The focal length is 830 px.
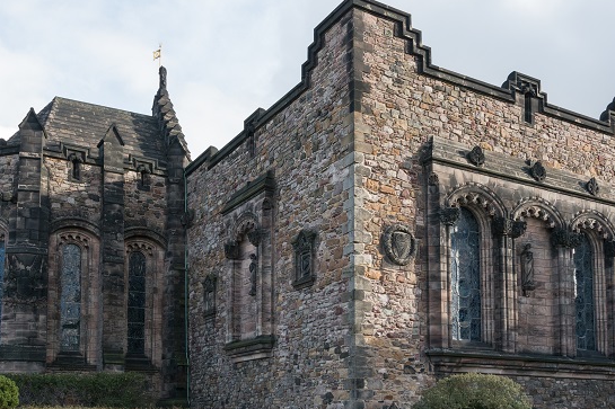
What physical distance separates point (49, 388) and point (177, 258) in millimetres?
5471

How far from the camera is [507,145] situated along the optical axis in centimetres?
1901

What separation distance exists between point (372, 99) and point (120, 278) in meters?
10.9

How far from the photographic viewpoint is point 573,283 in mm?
19412

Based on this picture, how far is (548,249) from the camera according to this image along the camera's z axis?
19375mm

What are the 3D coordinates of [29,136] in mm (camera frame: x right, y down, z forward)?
(-7889, -1926, 23489)

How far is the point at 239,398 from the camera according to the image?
20.6 m

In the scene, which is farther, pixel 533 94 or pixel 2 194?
pixel 2 194

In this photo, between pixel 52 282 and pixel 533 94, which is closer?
pixel 533 94

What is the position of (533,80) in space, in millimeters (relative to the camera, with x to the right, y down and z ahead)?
(5451, -2998, 19882)

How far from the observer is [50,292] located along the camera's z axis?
23.7 m

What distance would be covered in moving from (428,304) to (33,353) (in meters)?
11.4

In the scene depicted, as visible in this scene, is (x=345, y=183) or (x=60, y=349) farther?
(x=60, y=349)

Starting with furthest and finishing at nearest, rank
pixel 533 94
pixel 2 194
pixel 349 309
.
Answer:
pixel 2 194 > pixel 533 94 > pixel 349 309

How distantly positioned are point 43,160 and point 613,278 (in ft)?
52.1

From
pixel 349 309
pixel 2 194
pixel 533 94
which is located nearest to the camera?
pixel 349 309

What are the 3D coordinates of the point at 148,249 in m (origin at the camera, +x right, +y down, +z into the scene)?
(-4.93, 1.40, 25.65)

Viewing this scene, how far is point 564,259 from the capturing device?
19.3m

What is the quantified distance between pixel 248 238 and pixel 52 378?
6.76m

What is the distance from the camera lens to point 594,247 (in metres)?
20.5

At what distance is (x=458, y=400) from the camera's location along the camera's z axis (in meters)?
14.8

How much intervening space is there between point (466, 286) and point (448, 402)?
3.82 m

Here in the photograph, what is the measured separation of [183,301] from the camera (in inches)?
984
